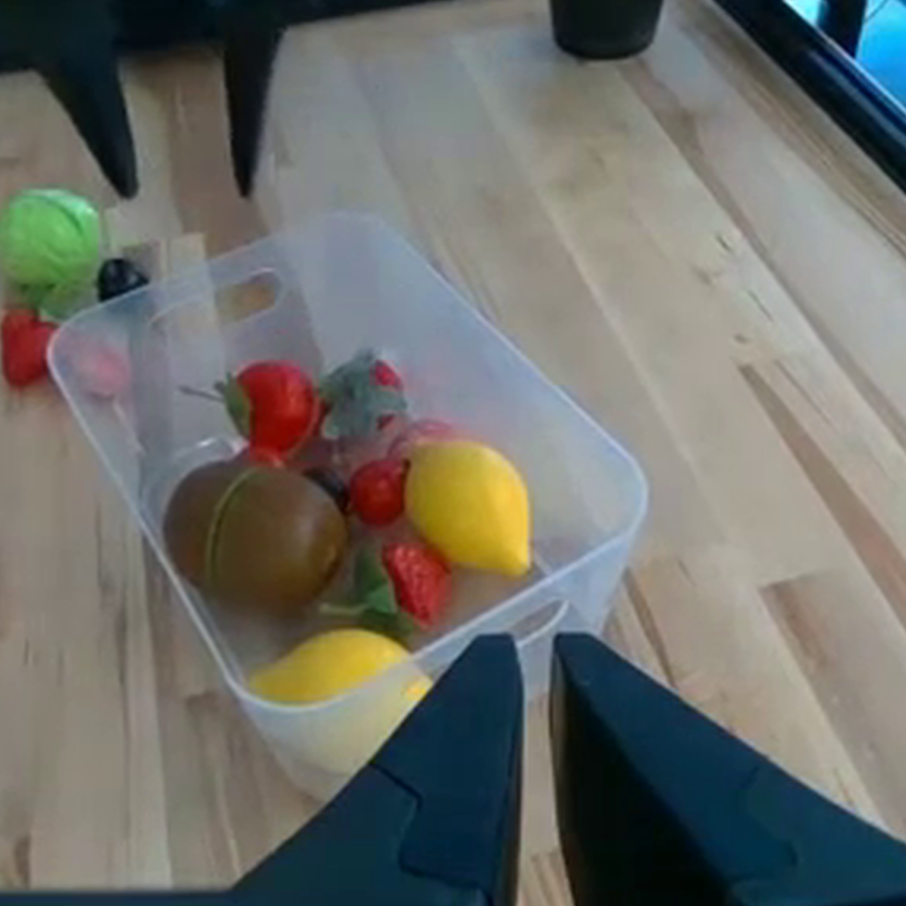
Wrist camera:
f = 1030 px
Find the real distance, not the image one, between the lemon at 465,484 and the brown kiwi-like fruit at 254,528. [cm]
It's about 7.7 centimetres.

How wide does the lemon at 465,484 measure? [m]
The lemon at 465,484: about 0.041 metres.

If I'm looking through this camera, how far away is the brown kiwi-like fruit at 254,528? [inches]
13.9 inches or so.

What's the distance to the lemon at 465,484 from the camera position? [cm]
Estimated at 33.1 centimetres.

